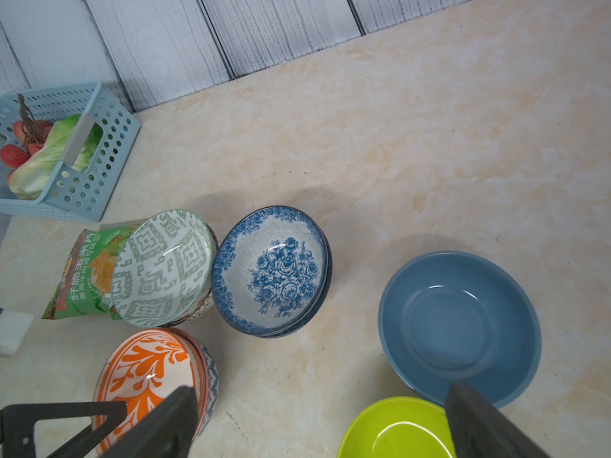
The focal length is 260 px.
To grasp the green snack bag at pixel 85,273, the jaws have to slide left.
The forward offset of the green snack bag at pixel 85,273 from the gripper's fingertips along the gripper's pointing direction is 8.4 inches.
The gripper's remaining advance to be level with the plain blue bowl at pixel 458,325 is 4.5 inches.
The camera is separated from the lime-green bowl at pixel 395,431 by 8.5 inches.
